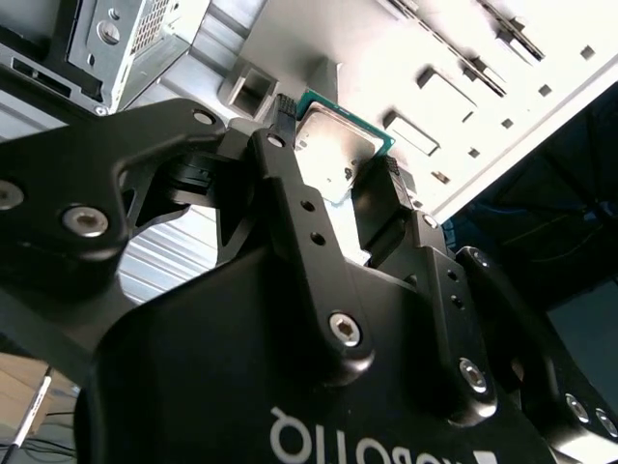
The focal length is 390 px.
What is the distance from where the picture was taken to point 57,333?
60mm

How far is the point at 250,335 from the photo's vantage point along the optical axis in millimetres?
67

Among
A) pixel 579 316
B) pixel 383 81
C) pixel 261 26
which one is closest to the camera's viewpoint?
pixel 261 26

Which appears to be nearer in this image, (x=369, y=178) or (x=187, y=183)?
(x=187, y=183)

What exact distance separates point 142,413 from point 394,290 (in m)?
0.063

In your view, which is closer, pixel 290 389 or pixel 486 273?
pixel 290 389

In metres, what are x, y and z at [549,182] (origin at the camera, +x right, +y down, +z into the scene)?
(0.848, -0.169, 1.322)

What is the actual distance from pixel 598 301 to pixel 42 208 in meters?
1.436

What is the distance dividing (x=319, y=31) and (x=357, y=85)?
5.6cm

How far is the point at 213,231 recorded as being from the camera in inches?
18.40

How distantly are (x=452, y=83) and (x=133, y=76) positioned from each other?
25.9 cm

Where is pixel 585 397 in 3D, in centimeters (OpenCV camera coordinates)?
(7.0, 4.2, 9.4)

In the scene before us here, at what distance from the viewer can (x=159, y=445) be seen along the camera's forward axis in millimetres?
48

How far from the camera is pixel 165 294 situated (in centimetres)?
6.7

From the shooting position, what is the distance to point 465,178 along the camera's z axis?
0.407 meters

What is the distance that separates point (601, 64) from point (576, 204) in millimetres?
1273

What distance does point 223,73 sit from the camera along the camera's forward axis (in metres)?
0.345

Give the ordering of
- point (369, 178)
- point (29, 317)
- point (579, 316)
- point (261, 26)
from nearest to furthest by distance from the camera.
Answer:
point (29, 317) < point (369, 178) < point (261, 26) < point (579, 316)

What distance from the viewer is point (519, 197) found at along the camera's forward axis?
136.6cm

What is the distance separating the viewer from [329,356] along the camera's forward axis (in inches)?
2.48

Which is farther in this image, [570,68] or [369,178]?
[570,68]

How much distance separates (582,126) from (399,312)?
56.66 inches

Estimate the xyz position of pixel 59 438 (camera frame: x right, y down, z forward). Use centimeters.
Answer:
(-69.7, 58.5, 106.6)
